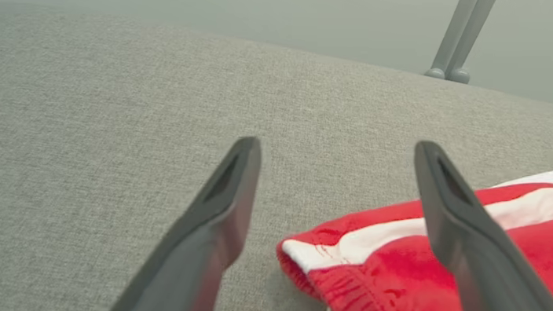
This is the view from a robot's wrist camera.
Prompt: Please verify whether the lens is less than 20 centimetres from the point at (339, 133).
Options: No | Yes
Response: No

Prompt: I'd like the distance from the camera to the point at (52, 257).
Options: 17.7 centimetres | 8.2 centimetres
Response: 17.7 centimetres

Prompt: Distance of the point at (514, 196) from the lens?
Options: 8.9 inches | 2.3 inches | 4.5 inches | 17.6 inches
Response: 8.9 inches

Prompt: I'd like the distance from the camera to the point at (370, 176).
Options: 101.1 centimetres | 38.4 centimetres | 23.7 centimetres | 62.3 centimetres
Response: 23.7 centimetres

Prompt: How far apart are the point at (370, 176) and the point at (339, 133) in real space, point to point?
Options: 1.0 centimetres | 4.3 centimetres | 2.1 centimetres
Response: 4.3 centimetres

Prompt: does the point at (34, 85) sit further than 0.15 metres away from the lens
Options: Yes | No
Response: Yes

